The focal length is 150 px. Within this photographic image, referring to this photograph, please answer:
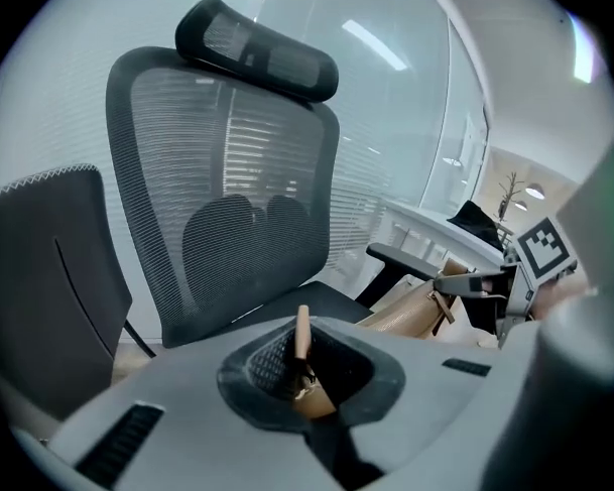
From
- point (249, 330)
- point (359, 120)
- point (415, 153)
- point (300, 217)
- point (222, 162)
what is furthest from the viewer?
point (415, 153)

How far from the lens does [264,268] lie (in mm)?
331

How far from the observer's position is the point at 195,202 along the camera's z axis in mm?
206

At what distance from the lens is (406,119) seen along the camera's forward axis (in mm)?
488

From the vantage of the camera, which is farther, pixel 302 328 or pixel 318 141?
pixel 318 141

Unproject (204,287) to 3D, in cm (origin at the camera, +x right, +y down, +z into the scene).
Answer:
(-18.1, 7.6, 23.5)

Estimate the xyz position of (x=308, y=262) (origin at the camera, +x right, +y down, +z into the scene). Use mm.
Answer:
(3, 50, 437)

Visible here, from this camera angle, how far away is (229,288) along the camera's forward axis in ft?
0.903

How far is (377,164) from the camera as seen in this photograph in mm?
547

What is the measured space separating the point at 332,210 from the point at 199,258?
1.506 ft

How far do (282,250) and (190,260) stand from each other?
0.638 ft

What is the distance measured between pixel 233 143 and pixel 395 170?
68.1 centimetres

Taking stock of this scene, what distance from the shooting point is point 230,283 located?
0.274 m

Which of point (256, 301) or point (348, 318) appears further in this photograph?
point (348, 318)

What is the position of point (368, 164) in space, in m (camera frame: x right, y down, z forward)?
(0.240, -0.314, 0.528)

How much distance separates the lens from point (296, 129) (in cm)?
30.9

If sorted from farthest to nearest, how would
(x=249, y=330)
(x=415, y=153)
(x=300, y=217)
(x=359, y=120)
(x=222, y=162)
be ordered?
(x=415, y=153) > (x=359, y=120) > (x=300, y=217) > (x=222, y=162) > (x=249, y=330)

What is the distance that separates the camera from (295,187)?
0.346 meters

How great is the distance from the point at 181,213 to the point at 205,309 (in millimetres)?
177

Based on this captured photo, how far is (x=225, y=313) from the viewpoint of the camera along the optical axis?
288 mm

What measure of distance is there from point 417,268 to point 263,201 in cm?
40.9

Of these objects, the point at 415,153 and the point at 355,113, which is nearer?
the point at 355,113

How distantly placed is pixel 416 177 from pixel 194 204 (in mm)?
988
